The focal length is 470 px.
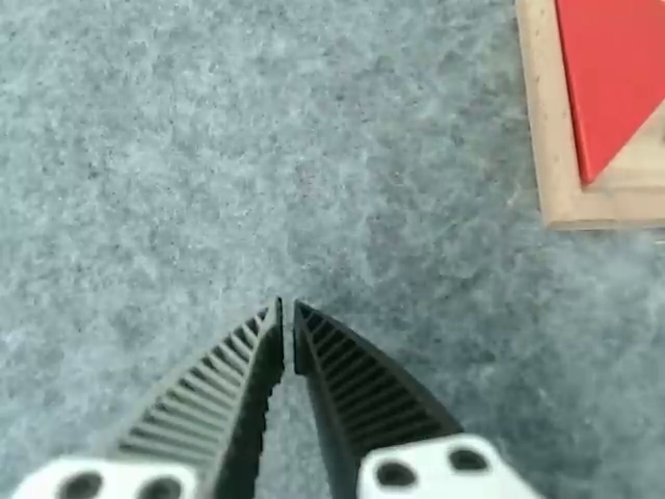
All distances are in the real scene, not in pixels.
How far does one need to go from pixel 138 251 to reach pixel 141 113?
0.050 m

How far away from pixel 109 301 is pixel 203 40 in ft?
0.327

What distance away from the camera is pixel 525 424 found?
0.144 meters

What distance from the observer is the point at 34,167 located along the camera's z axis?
0.550 feet

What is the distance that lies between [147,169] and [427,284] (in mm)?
105

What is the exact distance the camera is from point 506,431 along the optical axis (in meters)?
0.144

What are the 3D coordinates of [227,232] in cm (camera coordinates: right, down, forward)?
(-3.3, -0.4, 16.4)

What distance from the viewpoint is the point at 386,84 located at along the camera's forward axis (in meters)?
0.170

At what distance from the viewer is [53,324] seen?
0.160 m

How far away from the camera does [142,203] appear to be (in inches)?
6.51

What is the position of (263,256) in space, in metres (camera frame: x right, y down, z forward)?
(-0.020, 0.004, 0.162)

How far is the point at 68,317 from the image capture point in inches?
6.30

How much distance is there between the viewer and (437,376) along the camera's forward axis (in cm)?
14.9

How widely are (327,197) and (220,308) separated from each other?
0.053 meters

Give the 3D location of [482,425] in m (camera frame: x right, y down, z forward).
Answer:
(0.049, 0.056, 0.145)

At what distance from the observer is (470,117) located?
165 millimetres

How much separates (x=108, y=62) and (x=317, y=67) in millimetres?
77

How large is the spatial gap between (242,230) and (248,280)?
1.8cm
